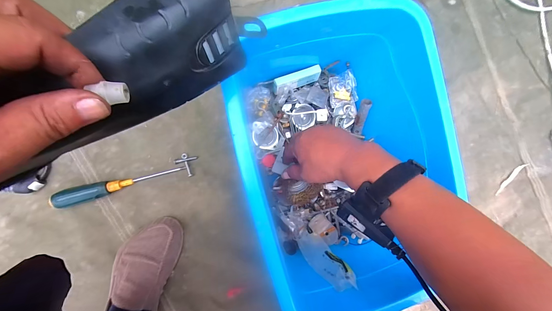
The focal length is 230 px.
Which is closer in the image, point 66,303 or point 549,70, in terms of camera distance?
point 66,303

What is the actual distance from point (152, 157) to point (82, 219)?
168 millimetres

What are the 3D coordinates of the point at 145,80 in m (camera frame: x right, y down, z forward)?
(-0.093, -0.053, 0.166)

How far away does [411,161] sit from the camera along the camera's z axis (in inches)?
10.62

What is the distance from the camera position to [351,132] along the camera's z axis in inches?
18.75

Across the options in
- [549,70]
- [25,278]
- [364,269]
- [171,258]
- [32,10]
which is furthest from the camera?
[549,70]

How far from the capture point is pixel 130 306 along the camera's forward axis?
0.38 meters

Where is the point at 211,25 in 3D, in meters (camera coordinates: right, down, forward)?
(-0.048, -0.098, 0.177)

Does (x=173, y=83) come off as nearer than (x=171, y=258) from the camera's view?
Yes

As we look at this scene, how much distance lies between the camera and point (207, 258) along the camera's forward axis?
474mm

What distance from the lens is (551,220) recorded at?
0.59 meters

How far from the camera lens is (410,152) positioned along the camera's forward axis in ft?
1.22

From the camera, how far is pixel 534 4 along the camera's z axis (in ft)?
1.82

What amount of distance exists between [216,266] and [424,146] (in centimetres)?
43.4

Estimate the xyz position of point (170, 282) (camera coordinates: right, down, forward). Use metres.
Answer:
(-0.207, 0.250, 0.460)

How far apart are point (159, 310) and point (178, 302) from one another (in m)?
0.04

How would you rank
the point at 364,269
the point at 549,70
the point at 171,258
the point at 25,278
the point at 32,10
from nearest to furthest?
the point at 32,10 < the point at 25,278 < the point at 364,269 < the point at 171,258 < the point at 549,70

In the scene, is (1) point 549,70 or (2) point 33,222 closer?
(2) point 33,222

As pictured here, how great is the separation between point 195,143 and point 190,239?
191mm

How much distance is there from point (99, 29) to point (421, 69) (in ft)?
1.16

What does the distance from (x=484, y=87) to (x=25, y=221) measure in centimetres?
99.2

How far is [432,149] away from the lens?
33.5 centimetres

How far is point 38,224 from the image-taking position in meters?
0.42
